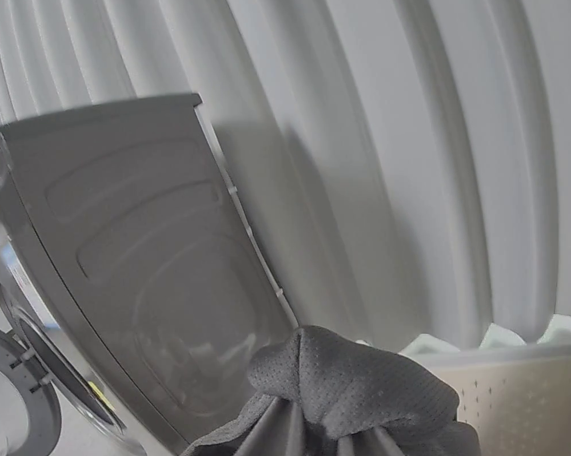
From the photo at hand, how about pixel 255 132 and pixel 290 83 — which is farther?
pixel 255 132

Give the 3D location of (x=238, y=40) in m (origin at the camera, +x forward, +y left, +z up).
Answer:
(0.677, 0.127, 0.474)

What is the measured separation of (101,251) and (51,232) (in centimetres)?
7.0

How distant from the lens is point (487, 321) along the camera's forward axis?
699 mm

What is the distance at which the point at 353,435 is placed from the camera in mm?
65

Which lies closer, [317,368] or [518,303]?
[317,368]

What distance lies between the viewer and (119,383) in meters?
0.337

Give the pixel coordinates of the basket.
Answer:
(565, 435)

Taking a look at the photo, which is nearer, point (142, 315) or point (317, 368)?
point (317, 368)

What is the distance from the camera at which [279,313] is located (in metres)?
0.677

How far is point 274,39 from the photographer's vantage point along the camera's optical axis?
0.572 meters

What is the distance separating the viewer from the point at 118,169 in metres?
0.405

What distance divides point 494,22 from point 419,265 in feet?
1.935

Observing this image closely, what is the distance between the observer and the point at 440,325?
30.45 inches

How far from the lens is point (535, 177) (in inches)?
18.70

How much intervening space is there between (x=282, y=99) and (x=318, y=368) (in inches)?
26.89

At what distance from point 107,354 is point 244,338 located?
0.894ft

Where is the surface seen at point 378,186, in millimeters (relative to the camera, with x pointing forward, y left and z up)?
(705, -228, 102)
